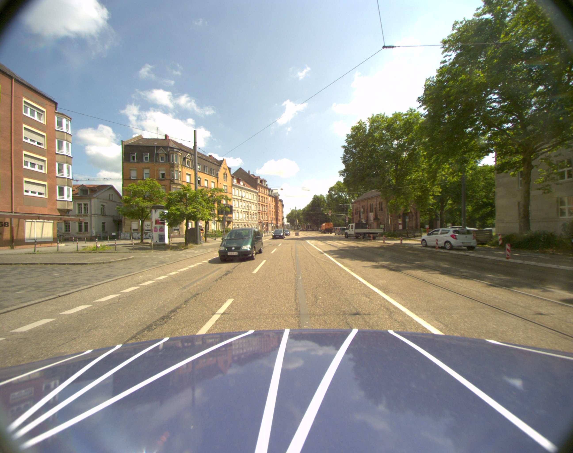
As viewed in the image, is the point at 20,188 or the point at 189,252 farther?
the point at 20,188

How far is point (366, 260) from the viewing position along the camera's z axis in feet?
34.2

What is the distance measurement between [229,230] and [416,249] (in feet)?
117

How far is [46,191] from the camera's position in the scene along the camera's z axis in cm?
2210

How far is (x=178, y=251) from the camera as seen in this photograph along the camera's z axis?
1644 cm

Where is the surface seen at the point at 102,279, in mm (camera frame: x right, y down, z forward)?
(-7125, 1949, 7738)

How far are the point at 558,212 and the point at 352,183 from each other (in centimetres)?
2112

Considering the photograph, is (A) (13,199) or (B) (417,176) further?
(B) (417,176)

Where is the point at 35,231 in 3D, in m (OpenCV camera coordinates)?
(-26.22, 0.34, 20.93)

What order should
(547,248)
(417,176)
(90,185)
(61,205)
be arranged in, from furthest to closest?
1. (90,185)
2. (417,176)
3. (61,205)
4. (547,248)

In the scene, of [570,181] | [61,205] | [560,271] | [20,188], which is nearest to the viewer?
[560,271]

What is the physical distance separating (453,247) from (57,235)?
1515 inches

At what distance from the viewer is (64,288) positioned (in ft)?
21.6

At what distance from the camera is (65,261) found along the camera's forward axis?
37.0ft

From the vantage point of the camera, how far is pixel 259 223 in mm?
71729

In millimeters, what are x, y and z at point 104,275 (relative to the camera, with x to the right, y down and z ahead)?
(-7651, 1957, 8407)

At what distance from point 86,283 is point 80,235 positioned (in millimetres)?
44536

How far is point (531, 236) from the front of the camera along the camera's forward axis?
43.7 feet

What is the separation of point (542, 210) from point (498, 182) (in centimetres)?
570

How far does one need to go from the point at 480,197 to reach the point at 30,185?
283 feet

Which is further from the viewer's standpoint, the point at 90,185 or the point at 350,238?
the point at 90,185

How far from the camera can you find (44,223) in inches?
858

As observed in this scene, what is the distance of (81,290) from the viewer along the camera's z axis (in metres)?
6.38
